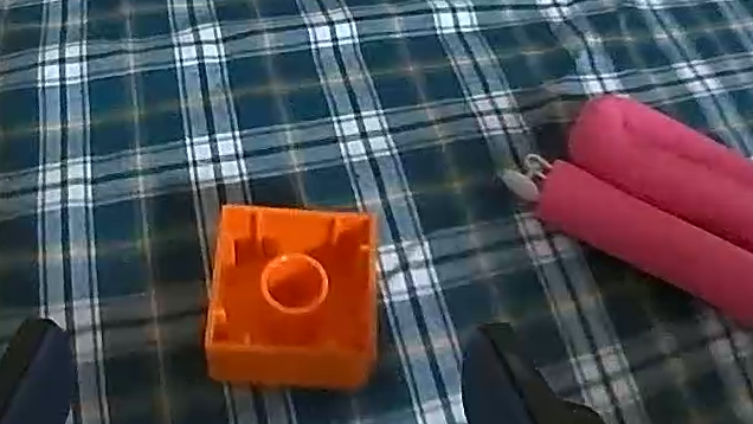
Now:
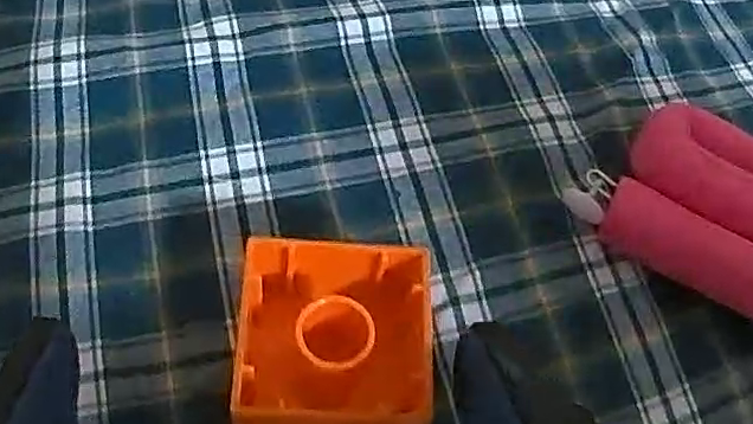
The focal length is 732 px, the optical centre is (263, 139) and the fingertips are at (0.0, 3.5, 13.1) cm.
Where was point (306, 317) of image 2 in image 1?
[270, 271]
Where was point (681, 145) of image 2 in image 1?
[615, 133]
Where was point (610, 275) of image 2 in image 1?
[548, 247]
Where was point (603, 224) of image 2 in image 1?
[539, 202]
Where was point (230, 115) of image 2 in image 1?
[212, 109]
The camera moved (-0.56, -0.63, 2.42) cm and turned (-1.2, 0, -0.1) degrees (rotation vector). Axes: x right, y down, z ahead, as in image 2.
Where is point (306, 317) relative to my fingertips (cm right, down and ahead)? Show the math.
Match in image 1: (270, 271)
Lens distortion: small
Corrected for the turn = (270, 271) rotated by (1.2, 0, 0.1) degrees = (270, 255)
Shift in y = 255 - 317 = -62 px
Pixels from centre = 255 - 139 = 116 px
Depth = (focal length * move down - pixels from centre * move ahead) / shift = (732 * (-0.63) - 116 * 2.42) / (-62) = (-461.16 - 280.72) / (-62) = -741.88 / (-62) = 12.0 cm
Right of the camera = (x - centre x) * depth / focal length = (306 - 263) * 12.0 / 732 = 0.7 cm
Down from the camera = (y - centre y) * depth / focal length = (317 - 139) * 12.0 / 732 = 2.9 cm
From the fingertips = (right, down, depth) - fingertips = (0.7, 2.9, 12.0) - (0.0, 3.5, 13.1) = (0.7, -0.6, -1.1) cm
Between the fingers? yes
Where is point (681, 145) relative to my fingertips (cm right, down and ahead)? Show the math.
Match in image 1: (615, 133)
Lens distortion: too large to triangulate
Estimated depth: about 13.8 cm
Right of the camera: about 8.9 cm
Down from the camera: about 0.1 cm
From the fingertips = (right, down, depth) - fingertips = (8.9, 0.1, 13.8) - (0.0, 3.5, 13.1) = (8.9, -3.4, 0.7) cm
Between the fingers? no
